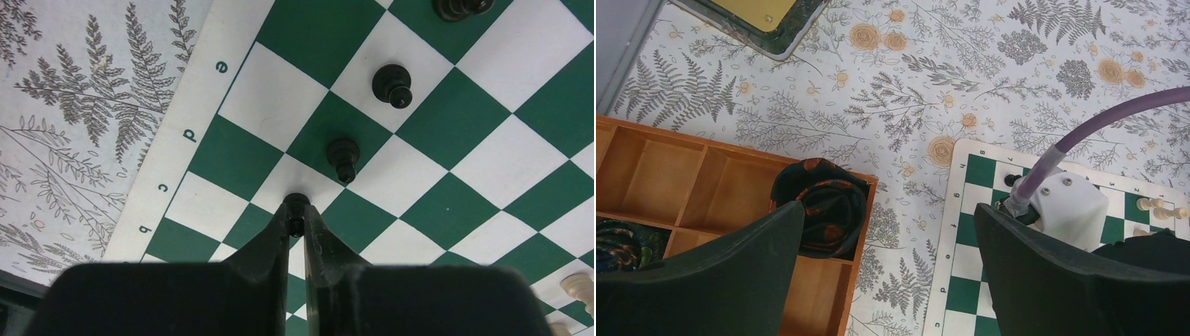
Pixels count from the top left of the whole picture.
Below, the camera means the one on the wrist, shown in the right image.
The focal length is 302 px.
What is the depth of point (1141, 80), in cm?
44.1
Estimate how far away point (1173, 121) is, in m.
0.433
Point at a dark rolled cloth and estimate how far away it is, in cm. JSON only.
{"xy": [821, 206], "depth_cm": 29.1}
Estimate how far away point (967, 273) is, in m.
0.347
